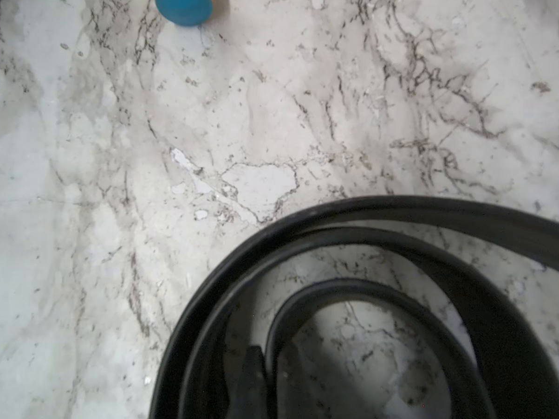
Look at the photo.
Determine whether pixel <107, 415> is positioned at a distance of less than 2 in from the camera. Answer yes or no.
No
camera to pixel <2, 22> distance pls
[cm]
Around 14.4 cm.
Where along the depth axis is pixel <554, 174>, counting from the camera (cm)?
Roughly 13.6 cm from the viewpoint.
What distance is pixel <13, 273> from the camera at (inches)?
That's 4.8 in.
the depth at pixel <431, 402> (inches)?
The depth is 4.6 in.
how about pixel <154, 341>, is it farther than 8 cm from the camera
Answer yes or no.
Yes
